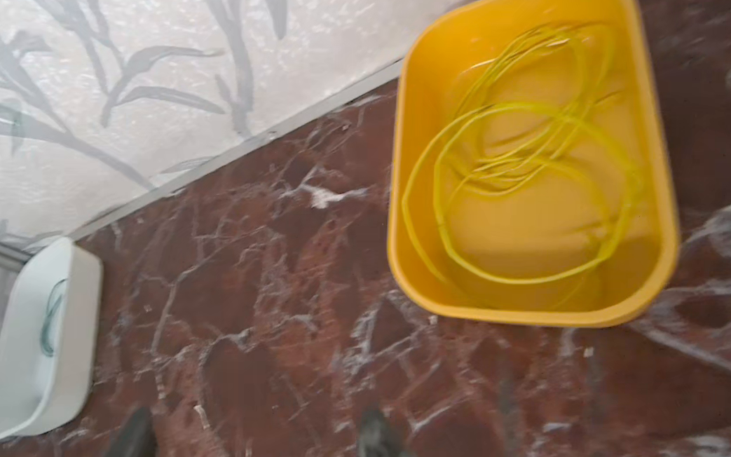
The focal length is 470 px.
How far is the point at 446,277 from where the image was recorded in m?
0.396

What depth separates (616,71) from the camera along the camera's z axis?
1.312 ft

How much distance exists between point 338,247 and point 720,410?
0.273 m

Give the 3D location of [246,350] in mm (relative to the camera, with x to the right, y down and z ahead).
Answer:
(-127, 117, 495)

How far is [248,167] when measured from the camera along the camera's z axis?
0.588 m

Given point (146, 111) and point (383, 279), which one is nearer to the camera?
point (383, 279)

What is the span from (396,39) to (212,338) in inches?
14.65

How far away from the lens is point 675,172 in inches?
14.80

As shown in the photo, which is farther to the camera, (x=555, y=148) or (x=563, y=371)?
(x=555, y=148)

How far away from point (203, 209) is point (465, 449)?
39.2 cm

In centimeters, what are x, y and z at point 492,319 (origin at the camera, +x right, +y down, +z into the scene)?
(7.1, 4.9, 32.9)

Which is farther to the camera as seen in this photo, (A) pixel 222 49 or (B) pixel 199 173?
(B) pixel 199 173

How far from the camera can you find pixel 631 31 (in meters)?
0.346

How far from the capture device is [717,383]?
1.100ft

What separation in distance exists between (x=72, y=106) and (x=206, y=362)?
34.7 centimetres

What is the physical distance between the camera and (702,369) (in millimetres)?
340

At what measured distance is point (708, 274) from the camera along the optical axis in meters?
0.352

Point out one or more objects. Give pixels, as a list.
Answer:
- yellow tray (519, 308)
